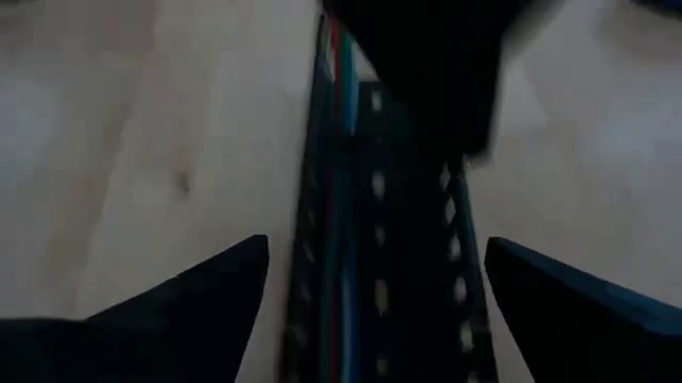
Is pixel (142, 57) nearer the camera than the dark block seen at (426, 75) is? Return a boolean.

false

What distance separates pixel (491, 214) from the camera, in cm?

The depth is 14.9 cm.

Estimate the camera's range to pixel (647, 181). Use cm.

Pixel (647, 181) sits about 15.2 cm away.

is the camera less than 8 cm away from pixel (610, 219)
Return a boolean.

false

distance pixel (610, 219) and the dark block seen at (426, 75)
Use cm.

About 12.0 cm.

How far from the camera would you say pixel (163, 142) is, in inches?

I'd estimate 6.9 in.

